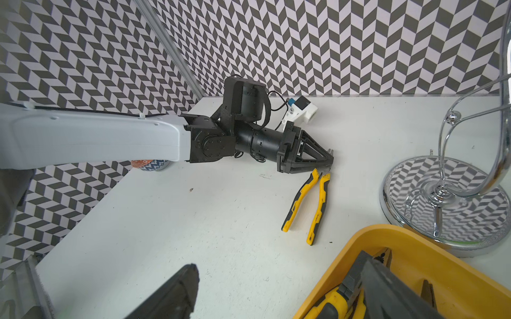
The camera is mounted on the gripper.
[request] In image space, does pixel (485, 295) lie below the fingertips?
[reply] Yes.
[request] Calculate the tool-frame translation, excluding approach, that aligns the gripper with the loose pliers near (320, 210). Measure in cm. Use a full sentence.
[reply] To line the gripper up with the loose pliers near (320, 210) in its own frame, it should move 8.5 cm to the right and 10.6 cm down.
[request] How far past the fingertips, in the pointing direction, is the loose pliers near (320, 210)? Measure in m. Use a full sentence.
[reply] Depth-wise, along the approach, the loose pliers near (320, 210) lies in front of the fingers by 0.174 m.
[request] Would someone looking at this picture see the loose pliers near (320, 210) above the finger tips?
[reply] Yes.
